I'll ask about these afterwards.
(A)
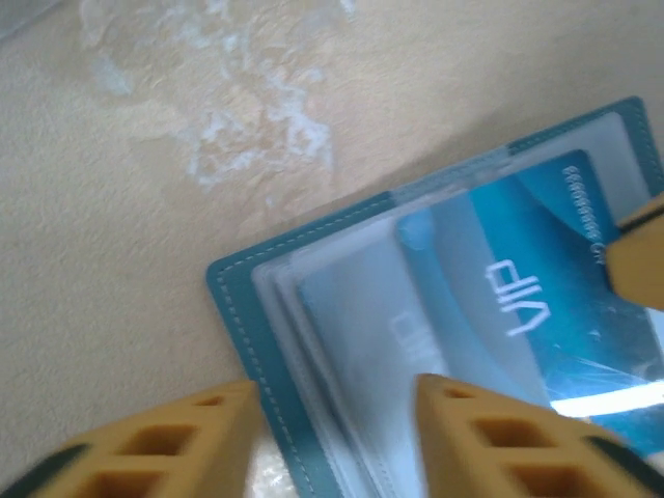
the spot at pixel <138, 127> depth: 10.5 centimeters
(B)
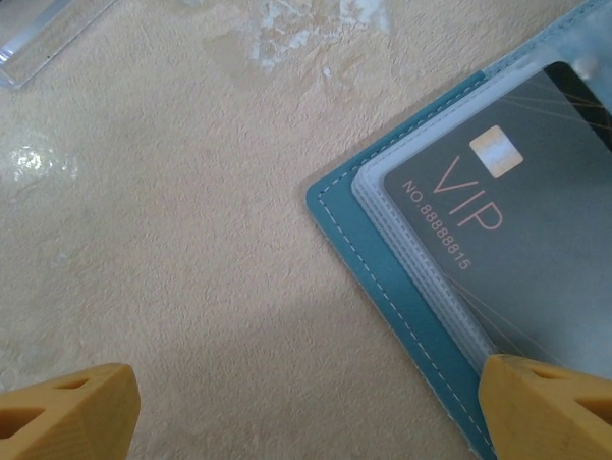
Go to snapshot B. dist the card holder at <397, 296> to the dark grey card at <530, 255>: 3.3 centimeters
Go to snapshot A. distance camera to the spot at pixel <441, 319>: 11.2 centimeters
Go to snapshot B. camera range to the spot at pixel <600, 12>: 10.3 centimeters
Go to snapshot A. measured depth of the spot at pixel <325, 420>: 10.9 centimeters
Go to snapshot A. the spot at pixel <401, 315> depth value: 11.1 centimeters
